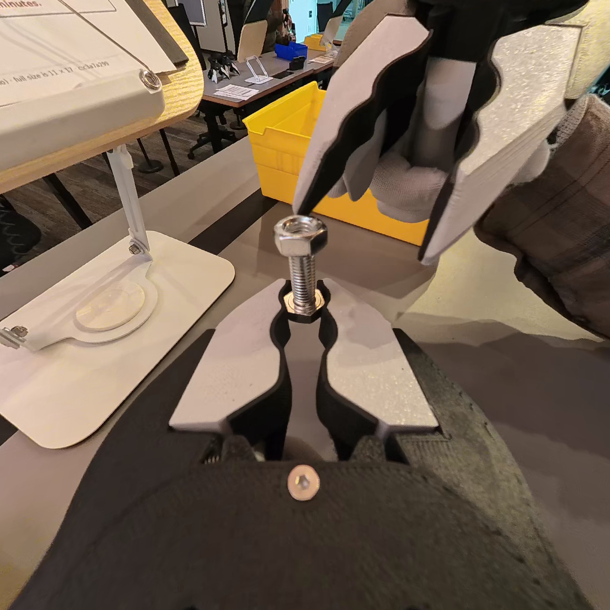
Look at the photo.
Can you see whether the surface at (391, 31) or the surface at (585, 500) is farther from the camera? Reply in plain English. When the surface at (391, 31) and the surface at (585, 500) are compared by camera distance, the farther is the surface at (585, 500).
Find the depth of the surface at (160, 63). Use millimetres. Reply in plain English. In camera coordinates, the surface at (160, 63) has a depth of 188 millimetres.
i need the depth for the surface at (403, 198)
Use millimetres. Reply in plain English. In this image, the depth of the surface at (403, 198) is roughly 149 millimetres.
